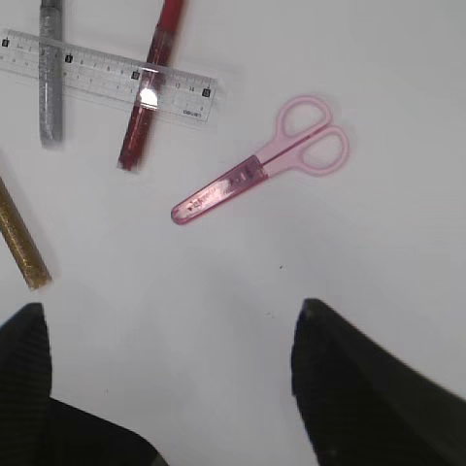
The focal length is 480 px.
To line up with the pink scissors at x=263, y=175, the gripper must shift right.
Measured from the camera, the pink scissors at x=263, y=175 is 310 millimetres away.
